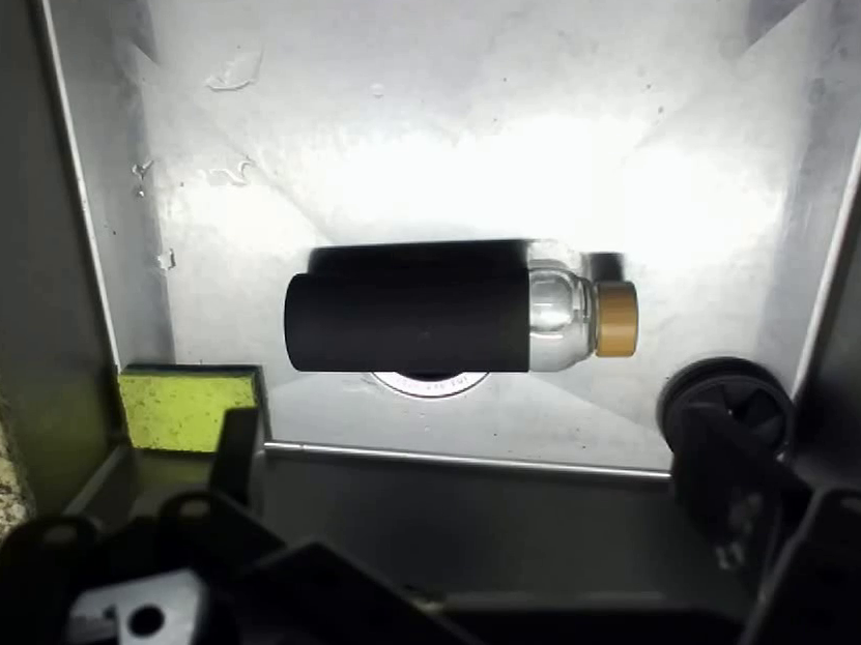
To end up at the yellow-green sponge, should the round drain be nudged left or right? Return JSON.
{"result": "left"}
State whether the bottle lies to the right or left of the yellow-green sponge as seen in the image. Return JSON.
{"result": "right"}
